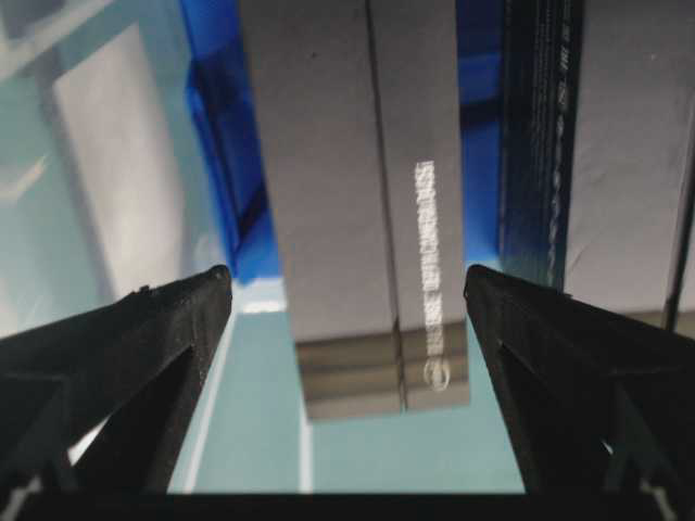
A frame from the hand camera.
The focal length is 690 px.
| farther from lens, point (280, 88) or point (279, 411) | Point (279, 411). |
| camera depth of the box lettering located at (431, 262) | 0.196 meters. |
